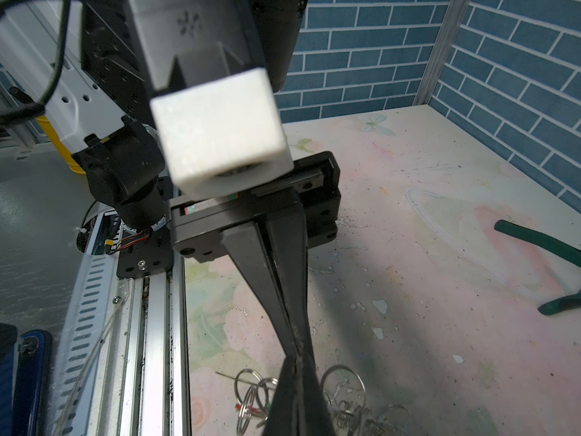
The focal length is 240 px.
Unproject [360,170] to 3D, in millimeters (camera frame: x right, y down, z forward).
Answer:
(149, -93, 524)

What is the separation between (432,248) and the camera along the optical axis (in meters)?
0.395

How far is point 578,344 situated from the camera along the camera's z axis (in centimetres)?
30.0

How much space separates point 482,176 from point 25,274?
2.673ft

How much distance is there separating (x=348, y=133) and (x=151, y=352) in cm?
57.0

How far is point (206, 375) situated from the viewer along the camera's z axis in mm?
271

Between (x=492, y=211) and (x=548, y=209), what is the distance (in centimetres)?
11.5

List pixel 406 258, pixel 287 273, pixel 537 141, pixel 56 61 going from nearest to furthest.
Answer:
pixel 287 273 → pixel 56 61 → pixel 406 258 → pixel 537 141

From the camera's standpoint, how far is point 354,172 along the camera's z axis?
20.42 inches

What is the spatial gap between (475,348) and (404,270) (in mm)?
119

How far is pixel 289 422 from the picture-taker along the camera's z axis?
0.062 meters

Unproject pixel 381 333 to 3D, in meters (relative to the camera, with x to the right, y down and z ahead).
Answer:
(0.115, 0.137, 0.304)

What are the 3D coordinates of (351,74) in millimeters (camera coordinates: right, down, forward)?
(167, -361, 677)

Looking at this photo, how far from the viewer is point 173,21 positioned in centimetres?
6.0

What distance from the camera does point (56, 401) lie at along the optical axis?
25.2 cm

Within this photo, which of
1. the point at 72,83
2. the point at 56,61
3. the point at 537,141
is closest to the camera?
the point at 56,61

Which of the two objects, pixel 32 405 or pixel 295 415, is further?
pixel 32 405

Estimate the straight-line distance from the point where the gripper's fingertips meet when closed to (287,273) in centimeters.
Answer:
4.2

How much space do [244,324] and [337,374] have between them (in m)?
0.123

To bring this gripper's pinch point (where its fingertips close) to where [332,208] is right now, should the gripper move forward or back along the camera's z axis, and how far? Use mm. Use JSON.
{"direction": "forward", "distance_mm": 69}

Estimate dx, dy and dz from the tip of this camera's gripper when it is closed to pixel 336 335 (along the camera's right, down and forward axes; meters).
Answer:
(0.057, 0.083, 0.209)

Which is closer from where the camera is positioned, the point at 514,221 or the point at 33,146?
the point at 514,221

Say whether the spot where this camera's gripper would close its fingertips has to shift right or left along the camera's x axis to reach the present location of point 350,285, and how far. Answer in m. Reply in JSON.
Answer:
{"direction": "right", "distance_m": 0.086}

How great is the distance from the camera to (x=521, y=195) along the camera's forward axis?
1.597 ft

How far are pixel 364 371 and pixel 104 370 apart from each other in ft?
0.964

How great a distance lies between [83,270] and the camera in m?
0.352

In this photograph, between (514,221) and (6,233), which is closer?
(6,233)
